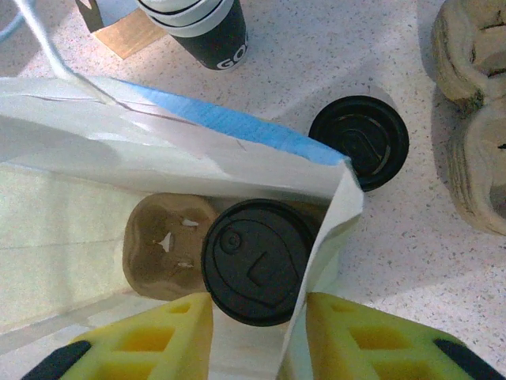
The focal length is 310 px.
What lateral direction should the gripper take to retreat from the brown cup carrier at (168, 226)?
right
To end up at the brown cup carrier, should the black lid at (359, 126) be nudged left or right?
left
Vertical direction only, in the image: which way is the brown cup carrier from the black lid, up or down?
down
In the direction the gripper is pointing, would moving 30 centimeters take the fingertips beyond the black lid?
yes
